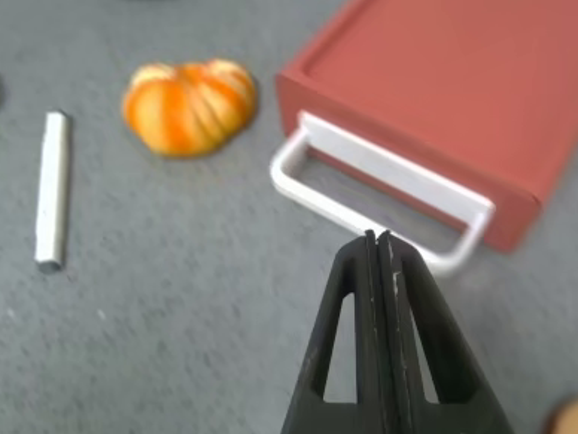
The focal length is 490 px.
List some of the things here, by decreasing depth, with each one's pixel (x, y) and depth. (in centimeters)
- orange pumpkin: [188, 109], 36.6 cm
- white marker: [51, 222], 35.9 cm

